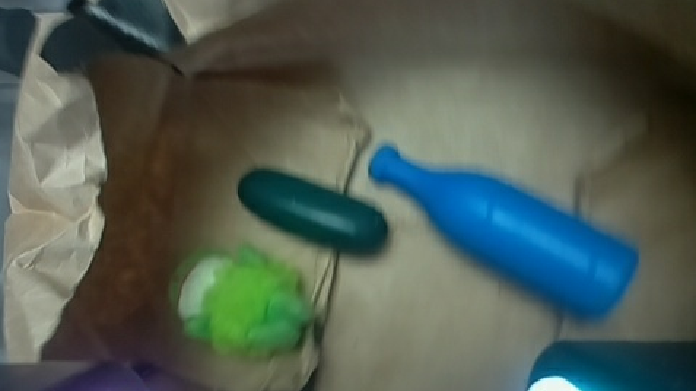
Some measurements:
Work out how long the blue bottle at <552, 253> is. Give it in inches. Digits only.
4.3

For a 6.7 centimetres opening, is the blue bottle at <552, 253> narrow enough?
yes

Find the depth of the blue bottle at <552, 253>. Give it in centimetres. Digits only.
17.7

